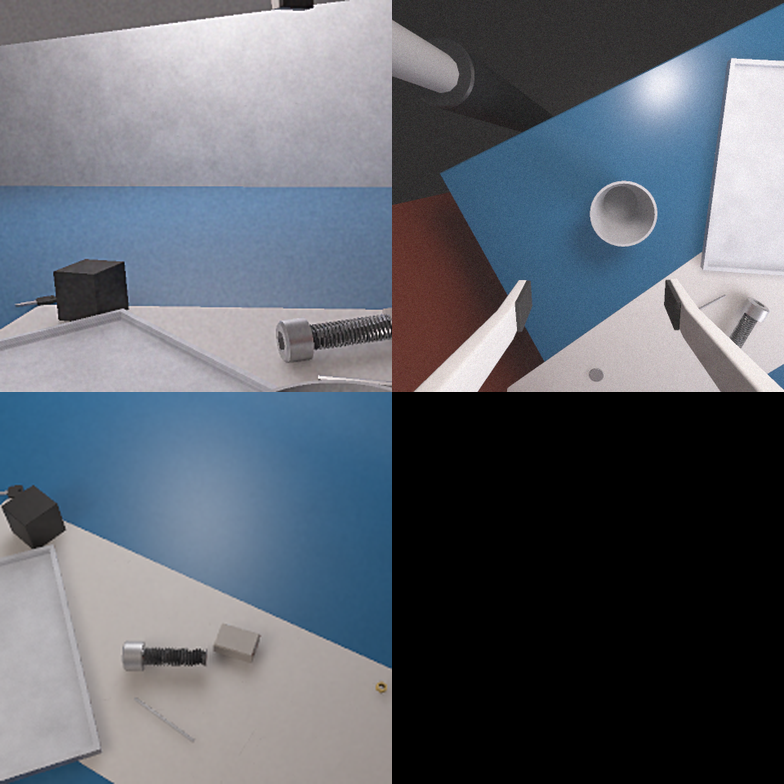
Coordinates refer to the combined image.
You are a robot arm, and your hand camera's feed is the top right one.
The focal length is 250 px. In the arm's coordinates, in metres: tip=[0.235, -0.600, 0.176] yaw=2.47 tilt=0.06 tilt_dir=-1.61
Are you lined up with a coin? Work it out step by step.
Coin: at (596, 375)
Where the gripper would land: (603, 206)
Gap right in the image ≈ -0.013 m
Gap up in the image ≈ -0.286 m
Image right, in the arm's axes = (cos(yaw), sin(yaw)) = (cos(2.47), sin(2.47)) = (-0.783, 0.622)
Image up, in the arm's axes = (-sin(yaw), cos(yaw)) = (-0.622, -0.783)
Move = gap right * image right + gap up * image up = -0.013 * (-0.783, 0.622) + (-0.286) * (-0.622, -0.783) = (0.188, 0.216) m
New position = tip + move = (0.235, -0.600) + (0.188, 0.216) = (0.423, -0.384) m
Distance to move = sqrt(0.188^2 + 0.216^2) = 0.286 m
Lined up (within 0.02 m)? 0.286 >= 0.02, so no
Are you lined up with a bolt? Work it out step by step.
Bolt: at (749, 320)
Where the gripper would land: (603, 206)
Gap right in the image ≈ 0.216 m
Gap up in the image ≈ -0.168 m
Image right, in the arm's axes = (cos(yaw), sin(yaw)) = (cos(2.47), sin(2.47)) = (-0.783, 0.622)
Image up, in the arm's axes = (-sin(yaw), cos(yaw)) = (-0.622, -0.783)
Move = gap right * image right + gap up * image up = 0.216 * (-0.783, 0.622) + (-0.168) * (-0.622, -0.783) = (-0.065, 0.266) m
New position = tip + move = (0.235, -0.600) + (-0.065, 0.266) = (0.170, -0.334) m
Distance to move = sqrt((-0.065)^2 + 0.266^2) = 0.274 m
Lined up (within 0.02 m)? 0.274 >= 0.02, so no
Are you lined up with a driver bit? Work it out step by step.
Driver bit: at (712, 302)
Where the gripper would land: (603, 206)
Gap right in the image ≈ 0.169 m
Gap up in the image ≈ -0.151 m
Image right, in the arm's axes = (cos(yaw), sin(yaw)) = (cos(2.47), sin(2.47)) = (-0.783, 0.622)
Image up, in the arm's axes = (-sin(yaw), cos(yaw)) = (-0.622, -0.783)
Move = gap right * image right + gap up * image up = 0.169 * (-0.783, 0.622) + (-0.151) * (-0.622, -0.783) = (-0.038, 0.223) m
New position = tip + move = (0.235, -0.600) + (-0.038, 0.223) = (0.197, -0.377) m
Distance to move = sqrt((-0.038)^2 + 0.223^2) = 0.226 m
Lined up (within 0.02 m)? 0.226 >= 0.02, so no
